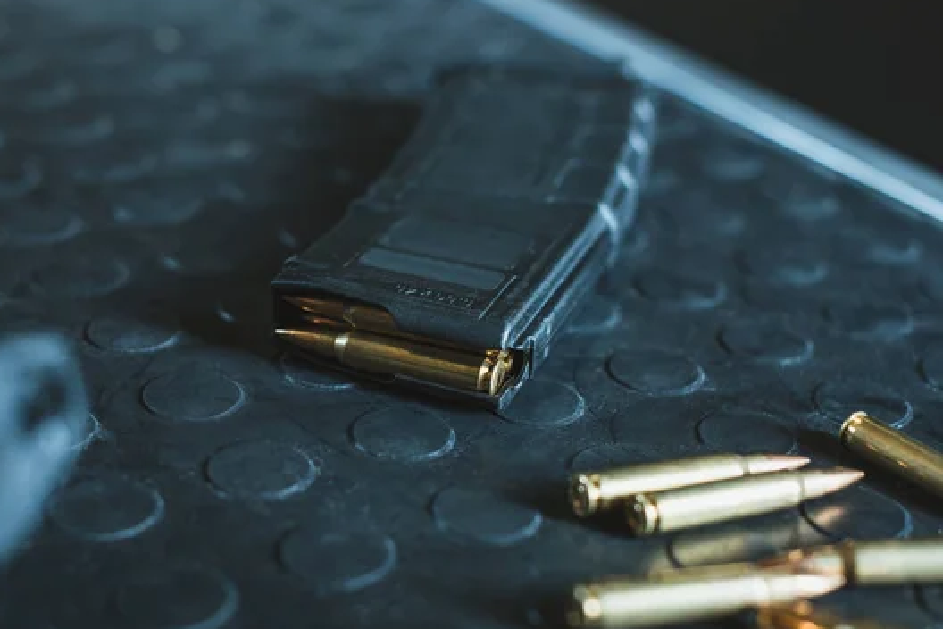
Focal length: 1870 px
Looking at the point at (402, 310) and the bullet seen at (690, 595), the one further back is the point at (402, 310).
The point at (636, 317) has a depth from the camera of 48 cm.
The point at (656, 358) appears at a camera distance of 46 cm.
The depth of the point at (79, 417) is 43 cm.
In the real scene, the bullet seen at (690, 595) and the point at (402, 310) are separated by 10 cm, point to point.
